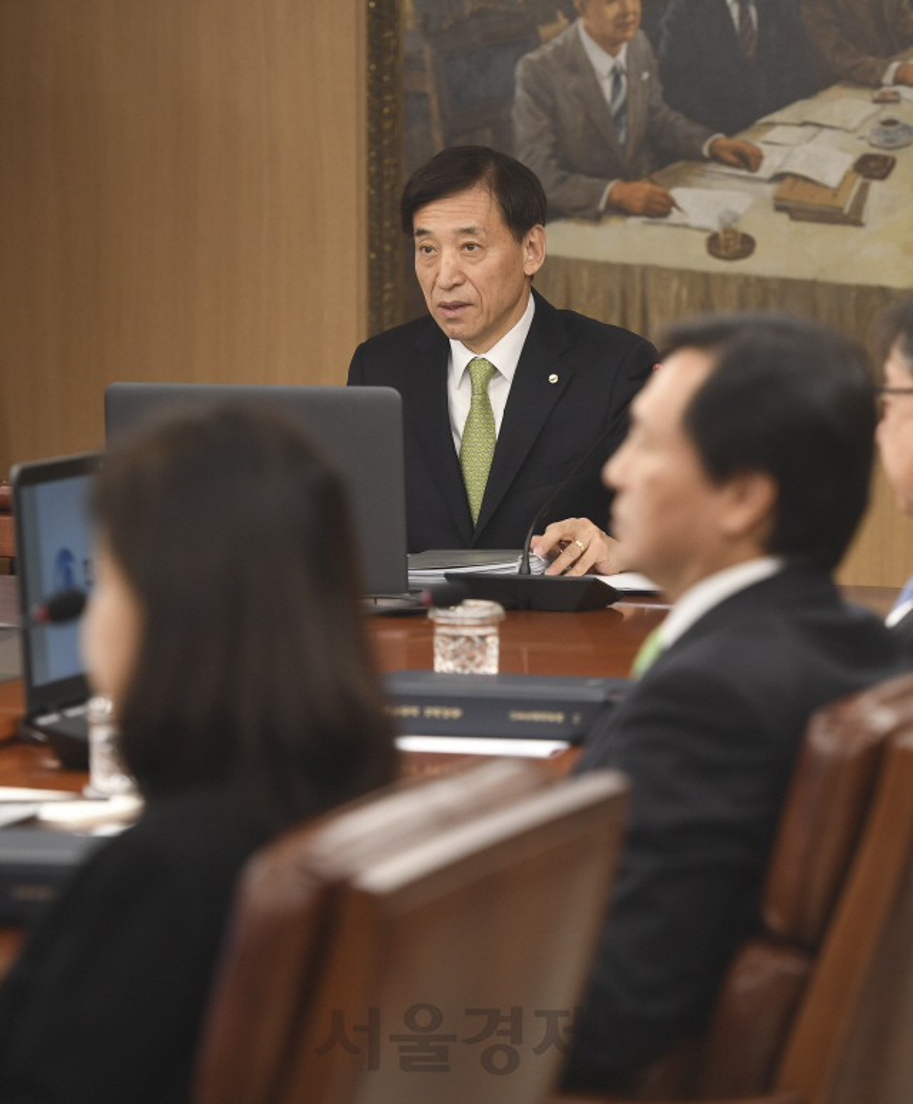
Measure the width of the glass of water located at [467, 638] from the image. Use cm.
7.8 cm
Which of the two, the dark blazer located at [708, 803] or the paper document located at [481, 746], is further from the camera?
the paper document
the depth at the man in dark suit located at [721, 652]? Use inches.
75.3 in
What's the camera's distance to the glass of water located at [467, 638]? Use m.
2.743 m
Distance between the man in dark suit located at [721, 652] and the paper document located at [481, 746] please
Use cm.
58.9 cm
